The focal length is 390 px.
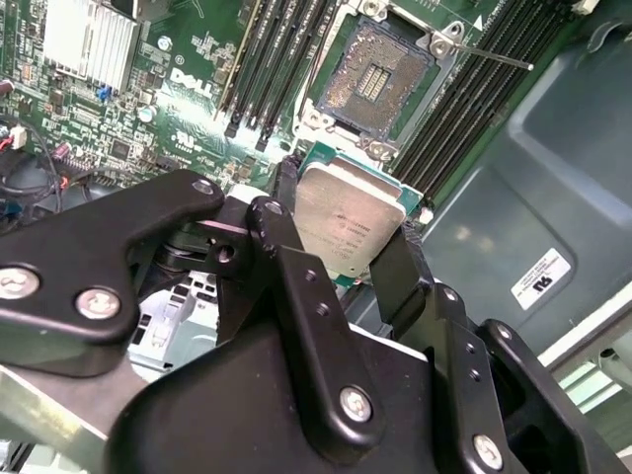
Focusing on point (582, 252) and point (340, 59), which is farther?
point (340, 59)

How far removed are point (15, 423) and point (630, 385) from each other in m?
0.47

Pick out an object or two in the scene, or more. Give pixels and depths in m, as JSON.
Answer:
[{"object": "cpu", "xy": [348, 216], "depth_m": 0.145}, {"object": "motherboard", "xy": [188, 89], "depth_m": 0.242}]

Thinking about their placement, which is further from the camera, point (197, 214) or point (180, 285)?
point (180, 285)

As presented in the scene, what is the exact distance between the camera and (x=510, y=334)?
0.370 feet

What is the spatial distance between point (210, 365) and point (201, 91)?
0.22 m

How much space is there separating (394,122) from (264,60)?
0.09m

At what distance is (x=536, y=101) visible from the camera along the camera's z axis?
9.59 inches

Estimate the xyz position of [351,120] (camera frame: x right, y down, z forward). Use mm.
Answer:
(23, -73, 251)

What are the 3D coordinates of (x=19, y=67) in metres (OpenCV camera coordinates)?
(-0.178, -0.101, 0.233)

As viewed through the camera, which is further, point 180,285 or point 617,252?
point 180,285

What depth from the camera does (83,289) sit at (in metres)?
0.06

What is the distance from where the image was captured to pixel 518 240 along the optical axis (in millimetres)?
210

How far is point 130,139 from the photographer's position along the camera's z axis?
10.22 inches

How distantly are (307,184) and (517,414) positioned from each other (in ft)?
0.30

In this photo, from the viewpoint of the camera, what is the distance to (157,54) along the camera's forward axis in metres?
0.23

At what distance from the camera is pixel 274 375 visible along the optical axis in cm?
6.9

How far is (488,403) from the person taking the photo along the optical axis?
8.0 cm
